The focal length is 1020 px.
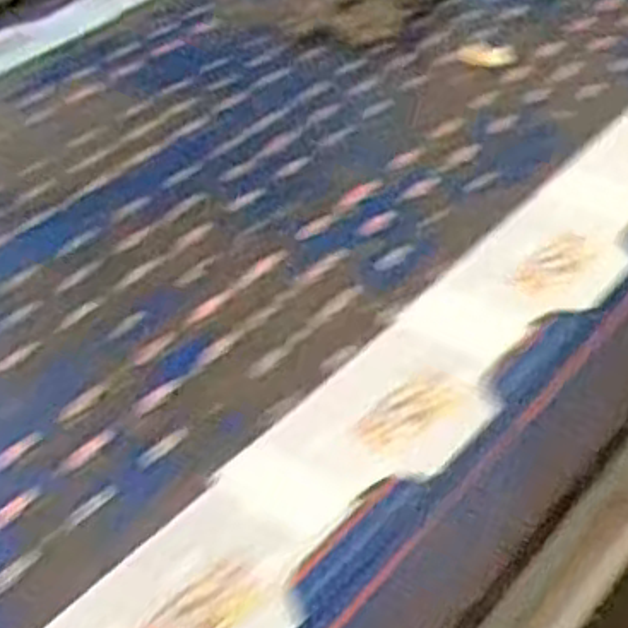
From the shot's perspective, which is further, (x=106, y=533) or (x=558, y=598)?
(x=106, y=533)

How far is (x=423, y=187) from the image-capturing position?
110.2 cm

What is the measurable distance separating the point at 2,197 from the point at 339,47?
509 mm

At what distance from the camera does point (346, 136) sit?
1.224m

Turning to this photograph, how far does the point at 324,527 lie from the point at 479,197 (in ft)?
1.505

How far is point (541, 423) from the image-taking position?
0.804 meters

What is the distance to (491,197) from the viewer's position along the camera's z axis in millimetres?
1060

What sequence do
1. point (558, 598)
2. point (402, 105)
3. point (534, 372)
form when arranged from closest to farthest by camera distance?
point (558, 598) → point (534, 372) → point (402, 105)

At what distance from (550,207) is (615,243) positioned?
0.288 feet

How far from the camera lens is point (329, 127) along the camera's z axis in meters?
1.252

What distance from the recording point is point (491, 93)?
1.255m

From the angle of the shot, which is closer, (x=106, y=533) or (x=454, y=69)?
(x=106, y=533)

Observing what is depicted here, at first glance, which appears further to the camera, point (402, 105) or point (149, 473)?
point (402, 105)

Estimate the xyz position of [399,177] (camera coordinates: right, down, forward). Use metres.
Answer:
(0.094, -0.150, 1.118)

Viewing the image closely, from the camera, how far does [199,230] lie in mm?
1089

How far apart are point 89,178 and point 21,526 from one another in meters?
0.557

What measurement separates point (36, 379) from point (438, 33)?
78.8cm

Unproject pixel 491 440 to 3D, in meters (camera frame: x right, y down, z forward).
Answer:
(0.141, 0.100, 0.798)

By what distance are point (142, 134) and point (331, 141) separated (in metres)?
0.253

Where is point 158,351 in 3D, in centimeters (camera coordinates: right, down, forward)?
(-14.2, 3.4, 92.8)

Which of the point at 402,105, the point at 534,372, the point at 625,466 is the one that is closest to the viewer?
the point at 625,466

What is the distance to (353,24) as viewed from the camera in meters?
1.475

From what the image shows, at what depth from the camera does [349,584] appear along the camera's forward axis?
707 millimetres
